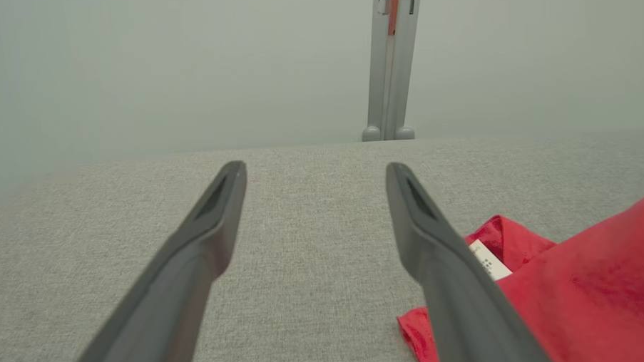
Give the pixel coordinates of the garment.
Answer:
(598, 308)

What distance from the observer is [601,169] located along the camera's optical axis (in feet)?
1.173

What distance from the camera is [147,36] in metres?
0.587

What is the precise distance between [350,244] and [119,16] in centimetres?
58.1

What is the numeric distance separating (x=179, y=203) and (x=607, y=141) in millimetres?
484

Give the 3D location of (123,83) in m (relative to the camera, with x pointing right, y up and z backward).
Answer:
(-0.379, 0.185, -0.628)

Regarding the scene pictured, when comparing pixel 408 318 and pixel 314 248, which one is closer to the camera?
pixel 408 318

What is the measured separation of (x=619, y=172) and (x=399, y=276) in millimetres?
277

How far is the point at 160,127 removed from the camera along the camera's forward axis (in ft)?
2.251

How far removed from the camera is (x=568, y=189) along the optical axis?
32.5cm

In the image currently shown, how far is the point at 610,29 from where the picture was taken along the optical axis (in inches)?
25.57

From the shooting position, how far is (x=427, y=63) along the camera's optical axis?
659 millimetres

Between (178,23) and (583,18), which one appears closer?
(178,23)

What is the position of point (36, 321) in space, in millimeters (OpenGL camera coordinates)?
(-188, -93, -221)

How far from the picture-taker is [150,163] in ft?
1.295

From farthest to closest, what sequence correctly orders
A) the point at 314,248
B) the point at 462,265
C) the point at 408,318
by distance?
1. the point at 314,248
2. the point at 408,318
3. the point at 462,265

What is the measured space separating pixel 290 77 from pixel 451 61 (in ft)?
1.012

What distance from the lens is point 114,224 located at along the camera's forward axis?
0.296 meters
